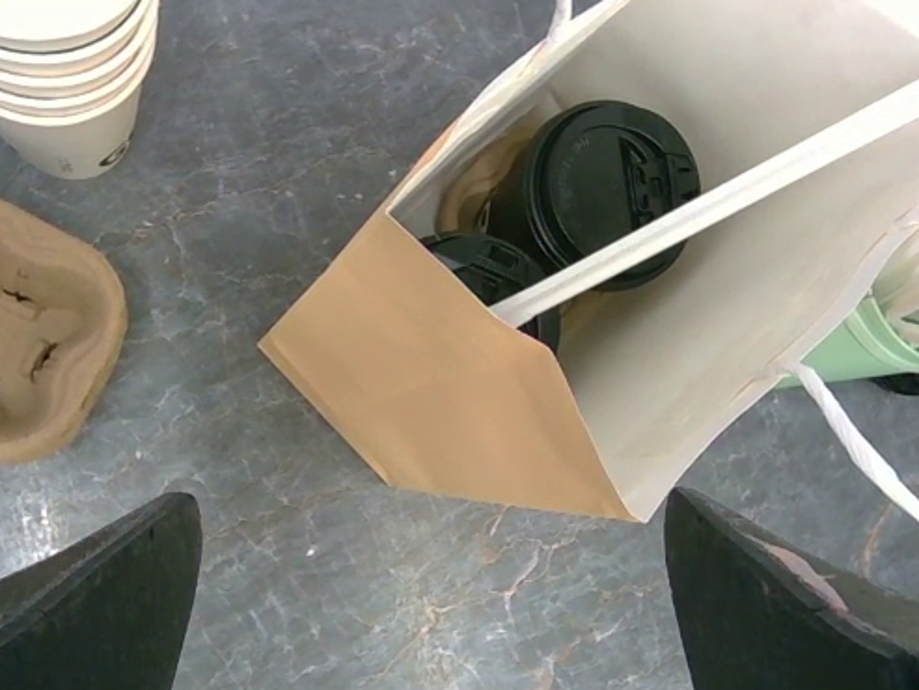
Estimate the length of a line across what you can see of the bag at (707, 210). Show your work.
Real size ≈ 12.1 cm
Opposite edges: (517, 62), (844, 317)
Size in pixels = √((844 - 517)² + (317 - 62)²) = 415 px
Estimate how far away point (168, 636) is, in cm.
12.9
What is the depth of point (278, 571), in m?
0.447
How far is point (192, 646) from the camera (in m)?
0.430
